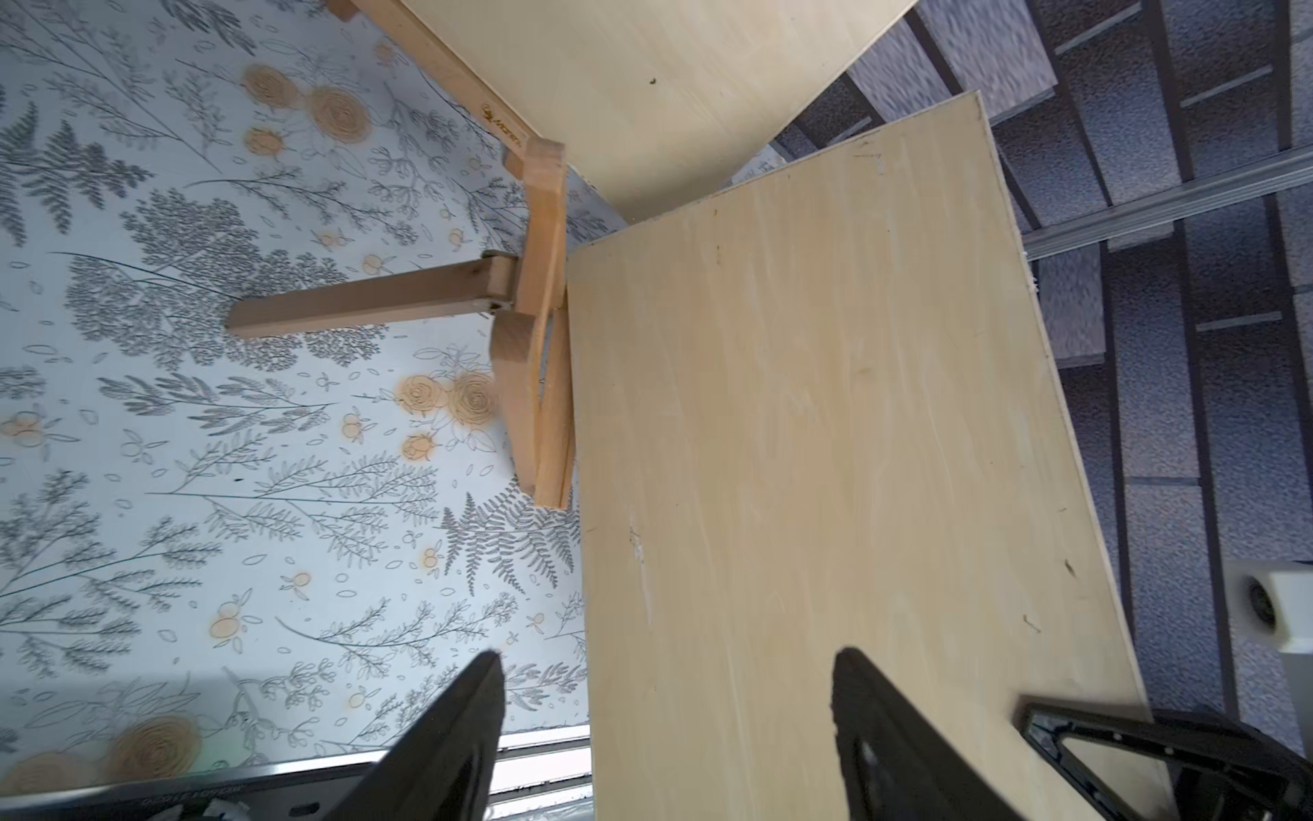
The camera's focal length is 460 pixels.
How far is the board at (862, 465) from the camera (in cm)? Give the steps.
Physical span ~ 28.8 cm
Endpoints: (579, 480), (1077, 454)
Span in the image = sqrt((1077 - 579)**2 + (480 - 454)**2) = 499 px
Distance = focal length * physical span / span in the image = 460 * 28.8 / 499 = 26.5 cm
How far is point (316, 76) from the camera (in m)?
0.340
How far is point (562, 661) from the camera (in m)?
0.420
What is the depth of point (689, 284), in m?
0.326
